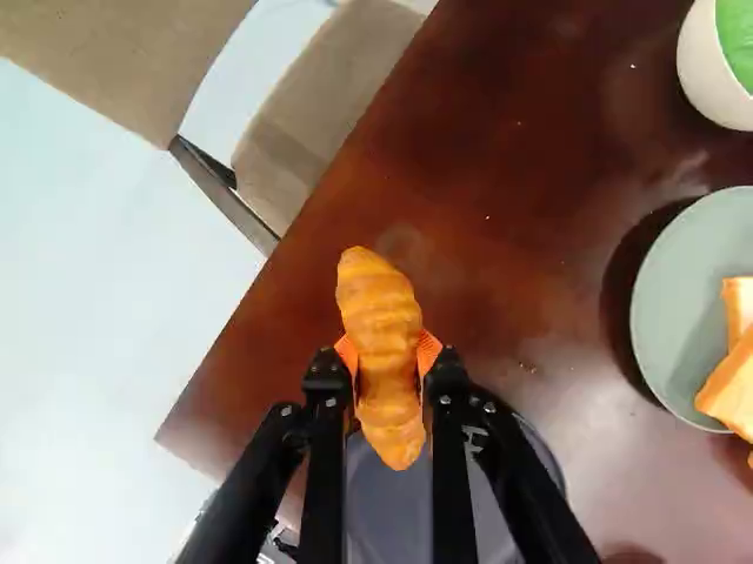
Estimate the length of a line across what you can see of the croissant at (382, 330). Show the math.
Physical span ≈ 13.1 cm
Endpoints: (369, 250), (406, 467)
Apparent span = √((406 - 369)² + (467 - 250)²) = 220 px
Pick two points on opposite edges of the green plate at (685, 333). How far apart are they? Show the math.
Physical span ≈ 21.8 cm
Endpoints: (674, 413), (704, 198)
Apparent span = √((704 - 674)² + (413 - 198)²) = 217 px
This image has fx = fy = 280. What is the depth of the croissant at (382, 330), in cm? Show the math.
Distance from the camera = focal length · physical span / apparent span = 280 · 13.1 / 220 = 16.7 cm
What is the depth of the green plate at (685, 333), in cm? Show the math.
Distance from the camera = focal length · physical span / apparent span = 280 · 21.8 / 217 = 28.1 cm
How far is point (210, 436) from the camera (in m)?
0.29
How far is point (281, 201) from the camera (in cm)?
54.1
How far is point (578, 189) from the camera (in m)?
0.28
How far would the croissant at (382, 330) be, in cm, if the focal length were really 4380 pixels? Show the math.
Distance from the camera = focal length · physical span / apparent span = 4380 · 13.1 / 220 = 260.8 cm
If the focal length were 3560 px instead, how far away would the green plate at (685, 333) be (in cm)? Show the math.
Distance from the camera = focal length · physical span / apparent span = 3560 · 21.8 / 217 = 357.6 cm
